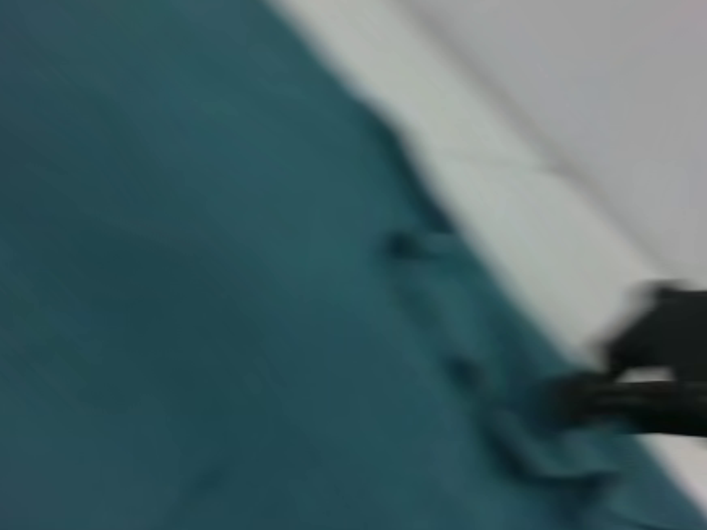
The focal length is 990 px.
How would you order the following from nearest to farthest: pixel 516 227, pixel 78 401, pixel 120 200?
1. pixel 78 401
2. pixel 120 200
3. pixel 516 227

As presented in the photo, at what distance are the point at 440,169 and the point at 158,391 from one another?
403mm

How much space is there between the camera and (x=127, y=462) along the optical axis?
297 mm

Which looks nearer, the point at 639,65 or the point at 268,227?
the point at 268,227

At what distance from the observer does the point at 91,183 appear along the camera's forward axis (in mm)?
399

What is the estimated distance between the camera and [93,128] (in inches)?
17.05

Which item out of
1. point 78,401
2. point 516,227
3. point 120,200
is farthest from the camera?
point 516,227

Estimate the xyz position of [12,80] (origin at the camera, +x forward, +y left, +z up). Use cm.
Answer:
(42.0, 14.7, 8.0)

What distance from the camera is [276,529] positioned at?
0.320 meters

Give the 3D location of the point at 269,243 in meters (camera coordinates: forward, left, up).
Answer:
(0.457, 0.039, 0.010)

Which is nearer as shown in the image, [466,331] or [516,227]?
[466,331]

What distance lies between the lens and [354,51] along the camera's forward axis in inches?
30.63

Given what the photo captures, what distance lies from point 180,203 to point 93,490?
17.8 cm

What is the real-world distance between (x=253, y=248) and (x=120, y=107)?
9.5 cm

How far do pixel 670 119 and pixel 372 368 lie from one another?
55.2cm

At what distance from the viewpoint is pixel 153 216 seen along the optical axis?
0.411 meters

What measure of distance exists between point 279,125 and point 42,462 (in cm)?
32.8

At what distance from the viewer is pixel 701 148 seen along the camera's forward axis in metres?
0.872

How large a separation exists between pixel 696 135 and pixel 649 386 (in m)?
0.454

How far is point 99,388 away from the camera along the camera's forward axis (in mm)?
313

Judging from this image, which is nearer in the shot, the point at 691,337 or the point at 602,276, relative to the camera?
the point at 691,337

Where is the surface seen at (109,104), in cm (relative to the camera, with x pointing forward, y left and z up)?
(46.0, 11.4, 7.5)

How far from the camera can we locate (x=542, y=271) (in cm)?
67.7
